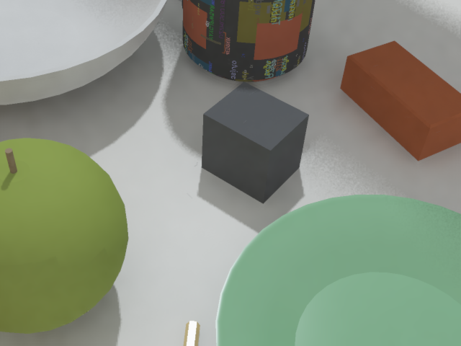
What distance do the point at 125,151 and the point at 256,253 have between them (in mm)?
105

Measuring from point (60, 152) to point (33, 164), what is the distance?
0.01m

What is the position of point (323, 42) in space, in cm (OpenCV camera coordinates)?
(6.1, -8.5, 43.1)

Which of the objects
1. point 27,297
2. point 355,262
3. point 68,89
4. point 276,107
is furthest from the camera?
point 68,89

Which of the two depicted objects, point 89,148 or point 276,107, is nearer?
point 276,107

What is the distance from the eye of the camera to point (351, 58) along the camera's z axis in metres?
0.38

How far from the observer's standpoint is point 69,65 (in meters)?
0.32

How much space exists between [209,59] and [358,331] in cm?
18.4

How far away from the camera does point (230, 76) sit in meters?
0.39

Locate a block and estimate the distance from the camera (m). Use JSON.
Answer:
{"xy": [405, 99], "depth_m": 0.353}

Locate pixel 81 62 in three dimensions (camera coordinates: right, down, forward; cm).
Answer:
(-7.3, -5.4, 32.5)

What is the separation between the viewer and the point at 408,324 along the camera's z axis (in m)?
0.28

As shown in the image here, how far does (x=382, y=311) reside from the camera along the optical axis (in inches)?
11.18

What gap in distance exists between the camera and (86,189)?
0.24 meters

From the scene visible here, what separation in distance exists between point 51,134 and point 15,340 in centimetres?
12.4

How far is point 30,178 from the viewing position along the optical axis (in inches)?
9.29

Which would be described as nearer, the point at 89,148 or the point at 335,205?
the point at 335,205

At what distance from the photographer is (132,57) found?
40.8 cm
